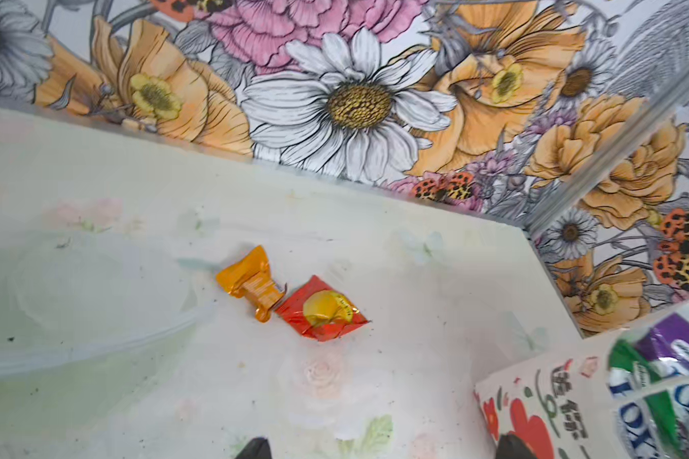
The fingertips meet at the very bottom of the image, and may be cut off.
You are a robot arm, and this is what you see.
What distance separates the red-yellow packet @ [319, 311] from the camera (inches)? Just the number. Answer: 16.2
The red-yellow packet @ [319, 311]: left or right of the hand? Answer: left
